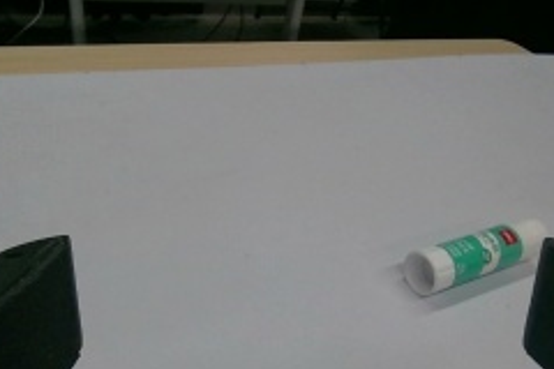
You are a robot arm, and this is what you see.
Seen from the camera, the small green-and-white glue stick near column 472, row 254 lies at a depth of 28.0 cm.
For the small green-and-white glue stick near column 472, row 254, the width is 2.5 cm.
